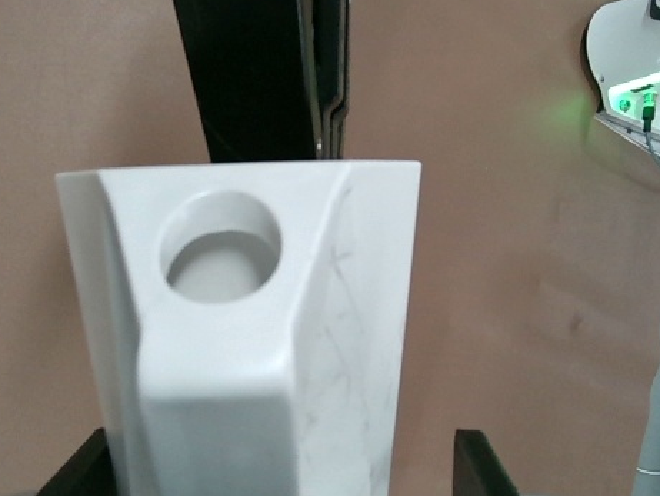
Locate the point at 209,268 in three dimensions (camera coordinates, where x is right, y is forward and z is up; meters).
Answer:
(-0.024, 0.112, -0.004)

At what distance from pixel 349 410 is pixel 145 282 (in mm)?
66

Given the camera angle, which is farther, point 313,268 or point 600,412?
point 600,412

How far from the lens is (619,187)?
74.2 cm

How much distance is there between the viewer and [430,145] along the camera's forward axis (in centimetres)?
62.9

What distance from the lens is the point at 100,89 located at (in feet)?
1.627

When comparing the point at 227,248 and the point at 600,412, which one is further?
the point at 600,412

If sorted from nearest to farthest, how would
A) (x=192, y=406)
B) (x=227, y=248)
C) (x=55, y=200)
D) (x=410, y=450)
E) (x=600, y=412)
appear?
(x=192, y=406)
(x=227, y=248)
(x=55, y=200)
(x=410, y=450)
(x=600, y=412)

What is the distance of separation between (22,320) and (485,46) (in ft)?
1.899

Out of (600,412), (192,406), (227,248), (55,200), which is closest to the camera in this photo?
(192,406)

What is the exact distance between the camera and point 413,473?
0.591 m

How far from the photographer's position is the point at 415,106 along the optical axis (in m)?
0.624

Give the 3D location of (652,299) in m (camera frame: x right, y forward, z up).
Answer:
(0.439, 0.752, -0.070)

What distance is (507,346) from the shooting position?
0.651 m

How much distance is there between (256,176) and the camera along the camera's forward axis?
118mm

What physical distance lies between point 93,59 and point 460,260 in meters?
0.429

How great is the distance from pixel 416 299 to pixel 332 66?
1.466 ft

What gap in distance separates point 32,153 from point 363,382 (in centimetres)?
43.5

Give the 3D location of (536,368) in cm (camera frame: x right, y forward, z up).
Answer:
(24.9, 66.6, -14.5)

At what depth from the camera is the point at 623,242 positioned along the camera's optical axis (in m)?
0.739

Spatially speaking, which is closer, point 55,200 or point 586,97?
point 55,200

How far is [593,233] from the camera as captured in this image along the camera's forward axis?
2.355 feet

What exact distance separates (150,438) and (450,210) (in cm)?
56.8
